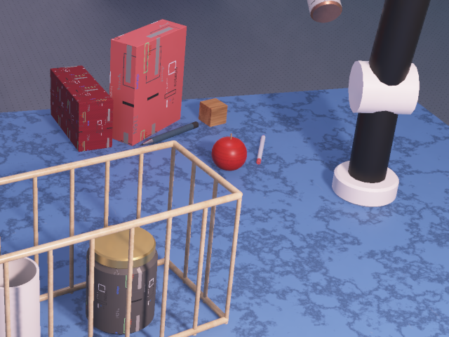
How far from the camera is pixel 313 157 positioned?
1587 mm

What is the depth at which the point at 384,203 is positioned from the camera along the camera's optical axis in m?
1.444

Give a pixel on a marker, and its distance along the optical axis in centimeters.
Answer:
[171,133], 160.0 centimeters

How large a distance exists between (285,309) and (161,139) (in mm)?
512

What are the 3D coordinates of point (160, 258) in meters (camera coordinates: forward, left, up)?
(1.257, 0.093, -0.130)

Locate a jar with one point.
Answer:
(116, 281)

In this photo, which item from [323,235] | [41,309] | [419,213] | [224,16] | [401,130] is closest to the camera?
[41,309]

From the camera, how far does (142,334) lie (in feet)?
3.623

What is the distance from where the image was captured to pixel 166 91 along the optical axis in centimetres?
160.5

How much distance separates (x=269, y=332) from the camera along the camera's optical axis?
44.49 inches

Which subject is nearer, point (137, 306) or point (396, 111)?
point (137, 306)

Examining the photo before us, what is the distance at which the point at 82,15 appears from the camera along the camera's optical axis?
4.331 m

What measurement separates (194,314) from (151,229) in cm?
25.7

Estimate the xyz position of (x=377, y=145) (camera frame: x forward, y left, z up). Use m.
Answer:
(1.411, -0.247, 0.037)

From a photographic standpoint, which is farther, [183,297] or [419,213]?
[419,213]

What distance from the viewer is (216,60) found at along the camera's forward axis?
12.971ft

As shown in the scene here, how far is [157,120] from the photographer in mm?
1610

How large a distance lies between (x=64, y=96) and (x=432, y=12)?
3.735 metres

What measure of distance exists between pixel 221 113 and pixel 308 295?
21.65 inches
